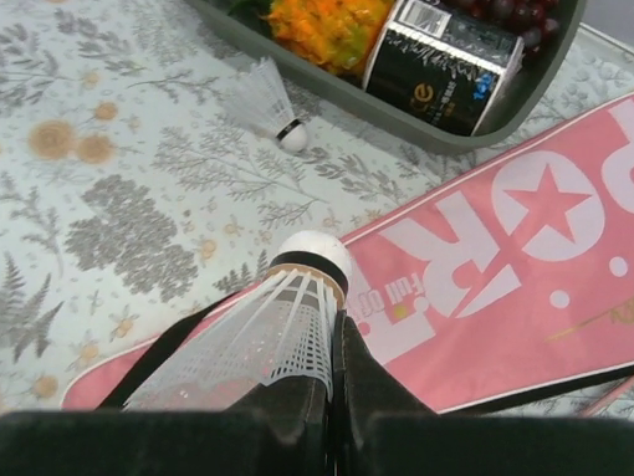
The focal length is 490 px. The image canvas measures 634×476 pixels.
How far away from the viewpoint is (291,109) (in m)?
0.476

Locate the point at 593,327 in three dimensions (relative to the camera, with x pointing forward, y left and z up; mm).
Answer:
(394, -232, -75)

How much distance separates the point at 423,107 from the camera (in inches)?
16.02

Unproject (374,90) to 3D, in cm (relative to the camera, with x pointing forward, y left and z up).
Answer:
(41.5, -4.9, 12.4)

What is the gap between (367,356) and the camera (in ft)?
0.353

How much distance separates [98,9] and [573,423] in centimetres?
57.3

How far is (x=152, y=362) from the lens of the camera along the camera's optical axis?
389 millimetres

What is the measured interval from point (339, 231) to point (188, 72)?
214 millimetres

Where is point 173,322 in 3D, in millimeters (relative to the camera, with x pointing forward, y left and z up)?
(419, 123, -73)

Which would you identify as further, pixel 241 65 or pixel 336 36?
pixel 241 65

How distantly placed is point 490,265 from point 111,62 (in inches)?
15.84

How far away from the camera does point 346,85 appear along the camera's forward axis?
411mm

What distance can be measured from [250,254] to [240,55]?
0.200 m

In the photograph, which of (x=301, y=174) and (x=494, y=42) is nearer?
(x=494, y=42)

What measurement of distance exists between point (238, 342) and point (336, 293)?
0.147 ft

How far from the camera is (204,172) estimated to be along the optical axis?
1.497ft

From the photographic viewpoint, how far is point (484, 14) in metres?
0.440

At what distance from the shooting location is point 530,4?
44.5cm

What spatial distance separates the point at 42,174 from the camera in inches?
17.78

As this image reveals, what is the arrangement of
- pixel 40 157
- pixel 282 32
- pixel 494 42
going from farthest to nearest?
pixel 40 157 > pixel 282 32 > pixel 494 42

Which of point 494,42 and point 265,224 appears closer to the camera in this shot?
point 494,42

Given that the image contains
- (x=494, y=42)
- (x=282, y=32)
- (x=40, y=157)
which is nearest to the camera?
(x=494, y=42)

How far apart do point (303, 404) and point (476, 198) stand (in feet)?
1.280
